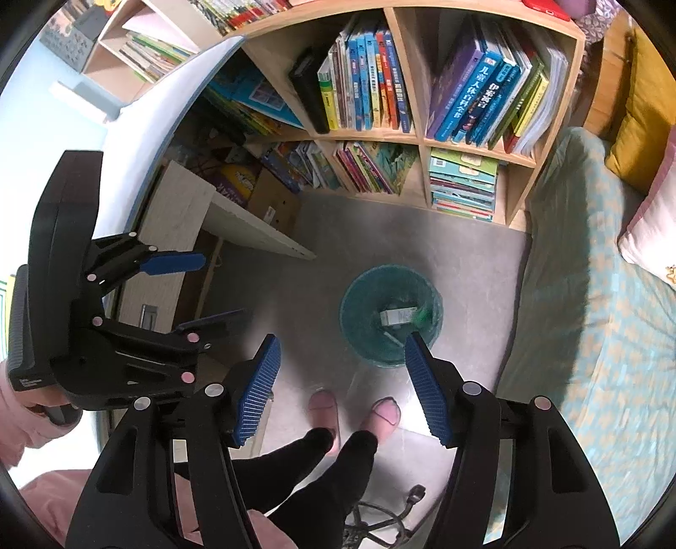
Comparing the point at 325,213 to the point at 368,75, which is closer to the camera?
the point at 368,75

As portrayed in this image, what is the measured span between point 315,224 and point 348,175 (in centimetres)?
25.4

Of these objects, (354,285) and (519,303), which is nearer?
(354,285)

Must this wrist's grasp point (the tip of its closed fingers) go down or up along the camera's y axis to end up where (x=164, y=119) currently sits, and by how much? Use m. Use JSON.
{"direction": "up", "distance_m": 0.264}

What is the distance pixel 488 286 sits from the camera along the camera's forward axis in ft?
2.478

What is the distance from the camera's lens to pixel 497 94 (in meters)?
0.319

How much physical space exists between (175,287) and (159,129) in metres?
0.277

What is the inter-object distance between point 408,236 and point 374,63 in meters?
0.603

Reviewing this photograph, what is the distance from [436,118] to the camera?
452 mm

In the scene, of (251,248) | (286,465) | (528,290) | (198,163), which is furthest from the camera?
(251,248)

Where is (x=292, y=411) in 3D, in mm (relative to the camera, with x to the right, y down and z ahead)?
(-192, 524, 885)

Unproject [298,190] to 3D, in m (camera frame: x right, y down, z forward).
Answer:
(-0.185, -0.359, 1.044)

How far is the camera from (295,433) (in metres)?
0.859

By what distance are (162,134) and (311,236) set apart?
2.525 feet

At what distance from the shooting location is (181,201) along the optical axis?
372 mm

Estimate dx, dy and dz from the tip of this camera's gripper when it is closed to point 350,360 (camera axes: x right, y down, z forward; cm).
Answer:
(2.7, 25.6, 73.3)

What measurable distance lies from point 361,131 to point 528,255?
2.206 feet

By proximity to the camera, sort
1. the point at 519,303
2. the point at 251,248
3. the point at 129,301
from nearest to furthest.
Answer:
the point at 129,301 → the point at 519,303 → the point at 251,248

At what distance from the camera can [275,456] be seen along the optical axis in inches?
20.04

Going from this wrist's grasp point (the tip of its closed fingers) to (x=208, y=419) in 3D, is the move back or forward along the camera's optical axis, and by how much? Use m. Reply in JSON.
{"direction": "back", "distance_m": 0.070}

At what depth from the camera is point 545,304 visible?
473mm

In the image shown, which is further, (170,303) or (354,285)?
(354,285)

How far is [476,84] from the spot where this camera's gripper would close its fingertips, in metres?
0.476

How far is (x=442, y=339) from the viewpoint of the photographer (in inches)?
30.50

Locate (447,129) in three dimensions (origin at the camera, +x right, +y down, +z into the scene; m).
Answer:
(0.228, -0.314, 0.462)

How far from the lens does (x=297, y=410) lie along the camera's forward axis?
0.880 m

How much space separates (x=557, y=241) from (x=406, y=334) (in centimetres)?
51.2
